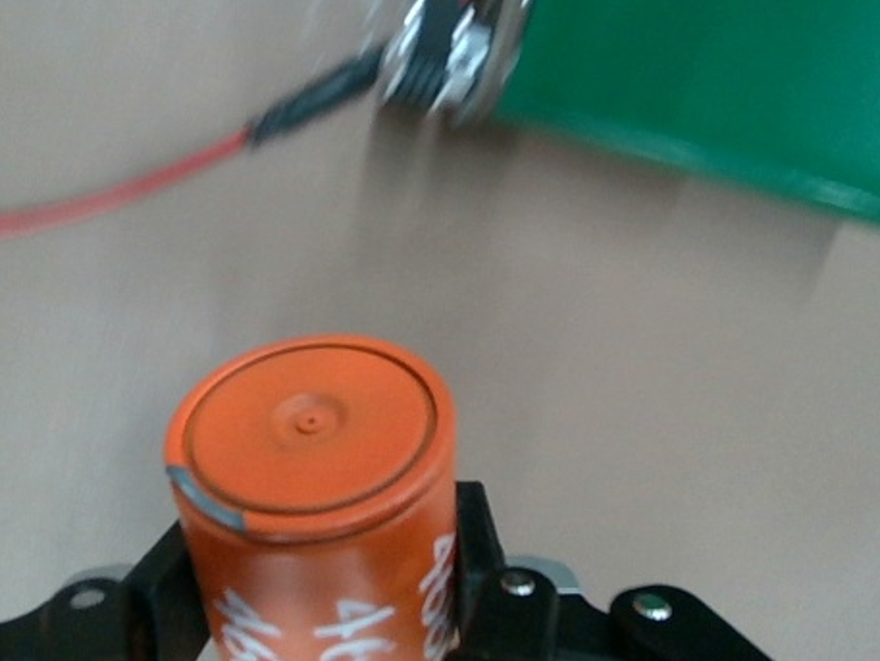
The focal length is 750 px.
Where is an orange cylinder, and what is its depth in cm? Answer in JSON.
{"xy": [310, 453], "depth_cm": 11.4}
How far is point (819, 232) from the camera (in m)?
0.289
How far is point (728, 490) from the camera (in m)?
0.309
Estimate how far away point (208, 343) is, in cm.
26.0
